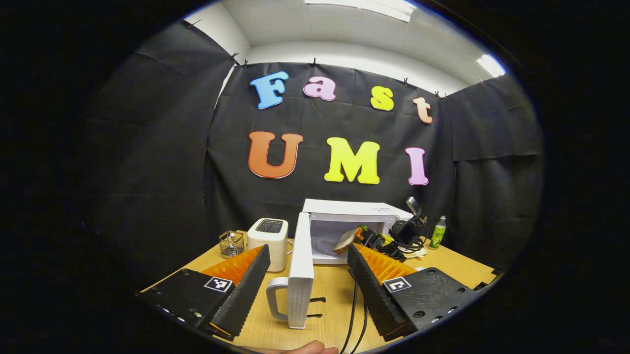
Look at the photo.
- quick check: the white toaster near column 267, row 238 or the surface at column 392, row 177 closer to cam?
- the white toaster near column 267, row 238
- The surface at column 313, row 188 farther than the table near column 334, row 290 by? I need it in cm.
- approximately 50.5 centimetres
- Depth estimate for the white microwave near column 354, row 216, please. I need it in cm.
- approximately 45.4 centimetres
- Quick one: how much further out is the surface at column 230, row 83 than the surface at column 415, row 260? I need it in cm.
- approximately 28.0 centimetres
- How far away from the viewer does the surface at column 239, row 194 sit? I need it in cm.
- approximately 78.2 centimetres
